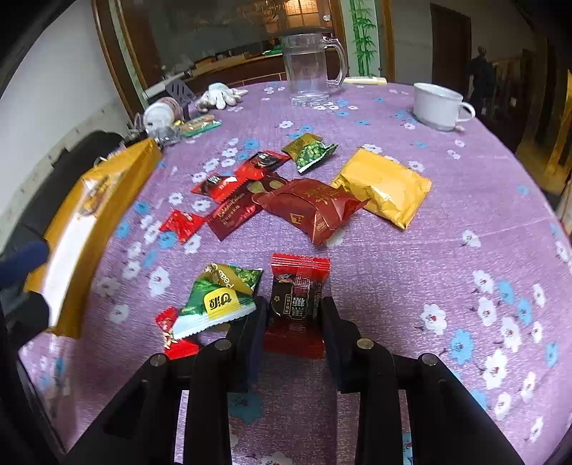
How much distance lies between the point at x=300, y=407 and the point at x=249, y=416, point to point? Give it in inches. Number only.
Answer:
1.1
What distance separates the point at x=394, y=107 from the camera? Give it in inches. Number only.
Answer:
12.2
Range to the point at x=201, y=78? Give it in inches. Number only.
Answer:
34.3
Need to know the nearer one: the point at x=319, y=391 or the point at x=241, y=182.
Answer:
point at x=319, y=391
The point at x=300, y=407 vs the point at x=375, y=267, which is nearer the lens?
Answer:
point at x=300, y=407
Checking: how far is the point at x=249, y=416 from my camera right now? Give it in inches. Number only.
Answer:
3.7
